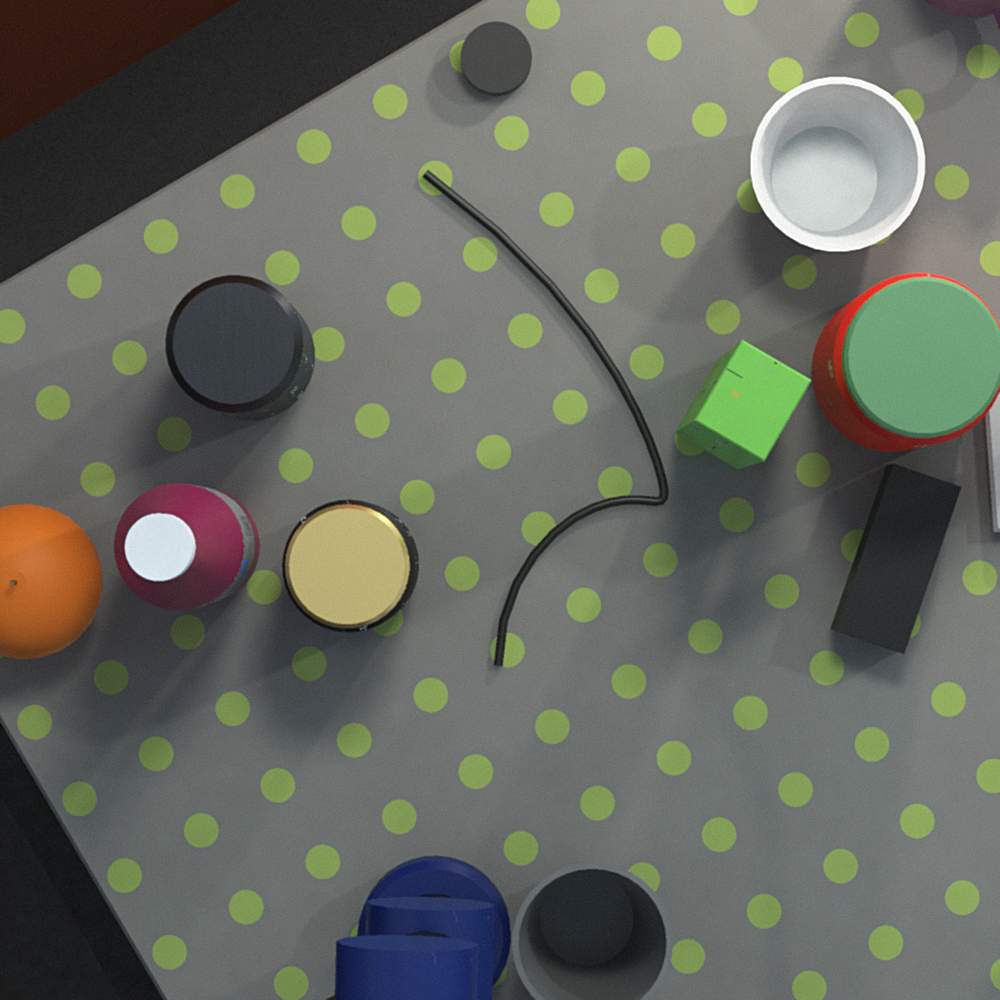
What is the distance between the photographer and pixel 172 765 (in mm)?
1832

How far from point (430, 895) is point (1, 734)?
893 millimetres

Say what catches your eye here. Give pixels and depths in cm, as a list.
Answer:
- block (895, 558): 180.0 cm
- bottle (186, 546): 160.2 cm

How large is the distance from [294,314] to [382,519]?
107 millimetres

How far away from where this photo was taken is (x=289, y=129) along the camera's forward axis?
1835mm

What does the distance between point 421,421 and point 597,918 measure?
269mm

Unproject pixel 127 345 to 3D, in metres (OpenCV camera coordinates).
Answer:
(-0.190, -0.079, 1.834)

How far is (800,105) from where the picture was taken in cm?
178.3

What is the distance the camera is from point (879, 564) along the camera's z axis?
180.0cm

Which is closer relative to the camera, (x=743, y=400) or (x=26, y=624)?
(x=743, y=400)

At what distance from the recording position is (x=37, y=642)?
1774 mm

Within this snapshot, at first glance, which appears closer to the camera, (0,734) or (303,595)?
(303,595)

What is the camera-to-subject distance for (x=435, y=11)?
2.623 m

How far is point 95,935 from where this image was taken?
2.615 meters

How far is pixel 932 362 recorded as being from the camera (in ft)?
5.542

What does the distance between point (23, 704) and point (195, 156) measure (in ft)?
2.843

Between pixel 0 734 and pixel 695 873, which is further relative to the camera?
pixel 0 734

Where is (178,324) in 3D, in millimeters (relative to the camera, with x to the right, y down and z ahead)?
(-153, -84, 1712)
